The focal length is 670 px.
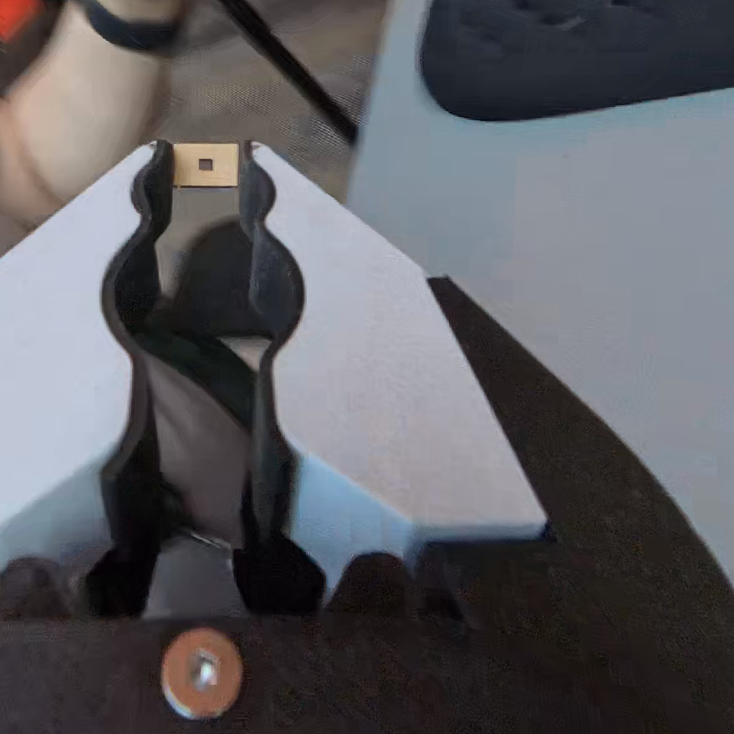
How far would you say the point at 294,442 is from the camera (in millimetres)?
76

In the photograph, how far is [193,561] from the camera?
302 mm

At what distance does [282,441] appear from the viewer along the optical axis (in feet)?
0.249

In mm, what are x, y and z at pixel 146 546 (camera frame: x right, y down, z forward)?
(-94, 72, 292)

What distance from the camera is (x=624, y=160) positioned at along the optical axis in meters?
0.219

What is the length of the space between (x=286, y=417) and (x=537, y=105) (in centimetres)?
19.5

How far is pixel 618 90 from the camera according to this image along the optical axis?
0.220 m

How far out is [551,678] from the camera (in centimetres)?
6.1

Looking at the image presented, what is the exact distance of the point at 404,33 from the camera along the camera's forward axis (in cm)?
29.6

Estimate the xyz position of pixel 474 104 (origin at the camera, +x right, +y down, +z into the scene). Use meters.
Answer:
(0.039, -0.098, 0.248)

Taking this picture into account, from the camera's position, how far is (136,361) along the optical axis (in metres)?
0.080

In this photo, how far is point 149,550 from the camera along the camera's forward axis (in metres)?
0.295

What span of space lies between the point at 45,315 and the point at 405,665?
0.057 meters

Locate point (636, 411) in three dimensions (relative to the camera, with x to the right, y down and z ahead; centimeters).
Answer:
(6.3, 0.7, 19.4)
